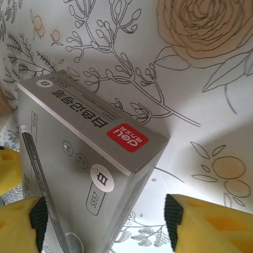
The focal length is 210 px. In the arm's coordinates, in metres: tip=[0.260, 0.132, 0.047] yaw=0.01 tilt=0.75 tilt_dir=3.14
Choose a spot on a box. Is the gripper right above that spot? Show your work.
Box: pixel (86, 158)
Where the gripper would land: (110, 200)
Offset right in the image ≈ -0.015 m
Offset up in the image ≈ 0.016 m
Image right, in the arm's axes = (cos(yaw), sin(yaw)) = (cos(0.01), sin(0.01)) = (1.000, 0.010)
Image up, in the arm's axes = (-sin(yaw), cos(yaw)) = (-0.010, 1.000)
Move = offset right × image right + offset up × image up = -0.015 × (1.000, 0.010) + 0.016 × (-0.010, 1.000) = (-0.015, 0.016) m
Target = tip + move = (0.260, 0.132) + (-0.015, 0.016) = (0.245, 0.148) m
Distance to move = √((-0.015)² + 0.016²) = 0.022 m
Lined up (within 0.02 m)? 0.022 ≥ 0.02, so no
